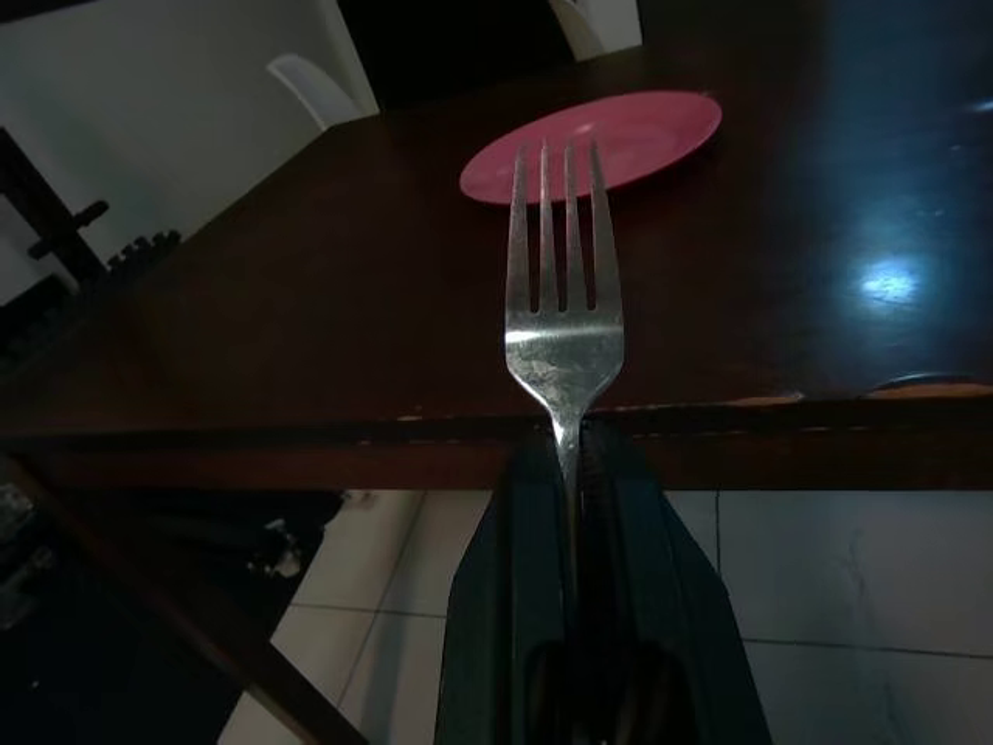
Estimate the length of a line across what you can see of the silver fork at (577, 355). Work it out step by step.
Physical span ~ 2.2 cm
Endpoints: (506, 355), (622, 355)
Span in the image = 622 - 506 = 116 px
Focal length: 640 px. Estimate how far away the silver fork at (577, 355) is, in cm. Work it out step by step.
Distance from the camera = focal length * physical span / span in the image = 640 * 2.2 / 116 = 12.1 cm
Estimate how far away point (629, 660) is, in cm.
6.7
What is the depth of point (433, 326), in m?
0.35
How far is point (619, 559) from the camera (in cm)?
7.4
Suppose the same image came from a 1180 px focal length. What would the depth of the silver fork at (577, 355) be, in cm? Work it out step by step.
Distance from the camera = focal length * physical span / span in the image = 1180 * 2.2 / 116 = 22.4 cm
